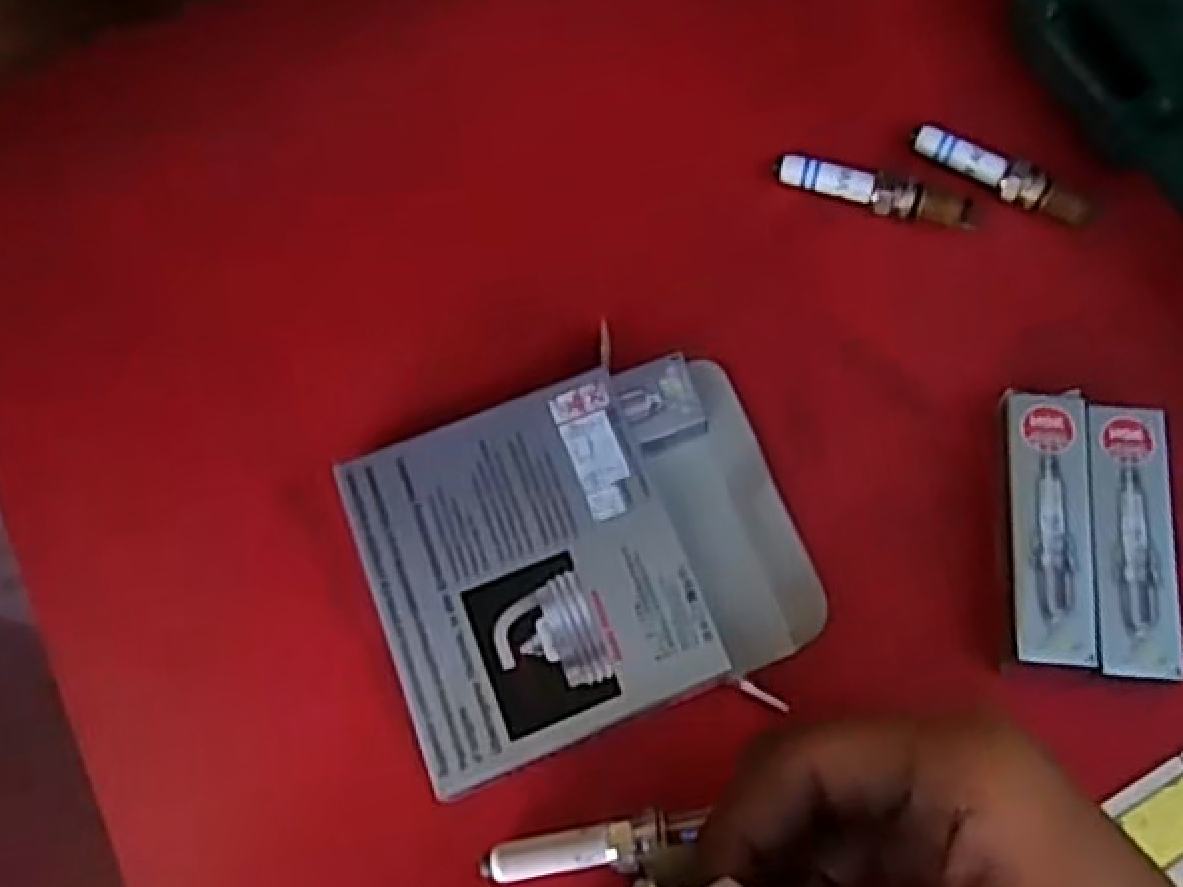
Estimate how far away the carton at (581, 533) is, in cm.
34.4
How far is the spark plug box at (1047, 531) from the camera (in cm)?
35.2
